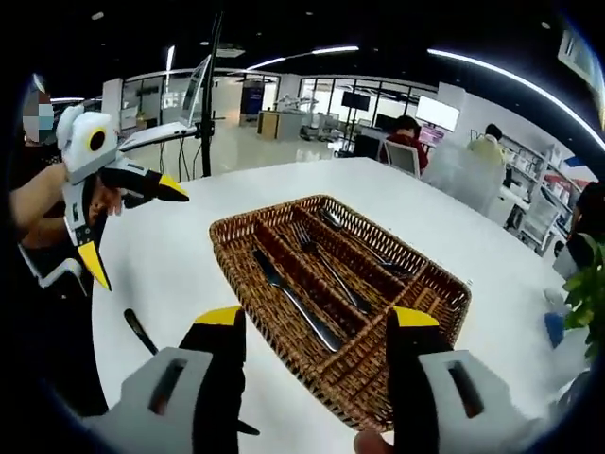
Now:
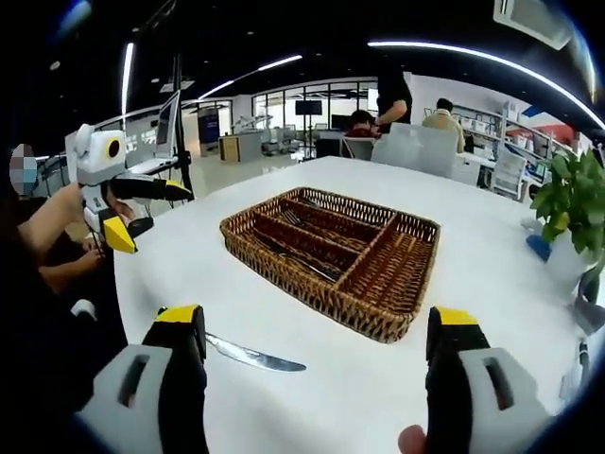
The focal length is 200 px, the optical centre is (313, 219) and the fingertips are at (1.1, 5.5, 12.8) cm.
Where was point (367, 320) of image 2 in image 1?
[345, 413]
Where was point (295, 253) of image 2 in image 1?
[291, 287]
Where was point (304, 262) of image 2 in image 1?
[298, 304]
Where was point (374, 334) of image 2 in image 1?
[349, 423]
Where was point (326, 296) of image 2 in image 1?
[305, 372]
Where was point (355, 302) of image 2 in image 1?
[337, 397]
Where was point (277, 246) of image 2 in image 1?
[272, 271]
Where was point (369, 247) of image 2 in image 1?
[381, 313]
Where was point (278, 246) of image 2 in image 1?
[273, 271]
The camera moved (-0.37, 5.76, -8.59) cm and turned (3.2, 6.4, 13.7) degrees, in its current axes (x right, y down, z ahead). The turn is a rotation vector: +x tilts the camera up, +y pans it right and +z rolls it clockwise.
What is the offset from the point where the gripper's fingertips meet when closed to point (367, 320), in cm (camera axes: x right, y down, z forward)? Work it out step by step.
Same point in image 1: (345, 413)
Lens distortion: too large to triangulate
Estimated depth: about 19.4 cm
Right of the camera: about 5.9 cm
Down from the camera: about 11.0 cm
Offset = (right, down, depth) - fingertips = (5.9, 11.0, 19.4) - (1.1, 5.5, 12.8) = (4.8, 5.5, 6.6) cm
Would the fingertips close on that exact spot? no
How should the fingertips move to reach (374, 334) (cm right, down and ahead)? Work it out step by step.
Same point in image 1: (349, 423)
Lens distortion: too large to triangulate
Estimated depth: about 19.4 cm
Right of the camera: about 7.0 cm
Down from the camera: about 13.1 cm
Offset = (right, down, depth) - fingertips = (7.0, 13.1, 19.4) - (1.1, 5.5, 12.8) = (5.9, 7.6, 6.6) cm
Would the fingertips close on that exact spot? no
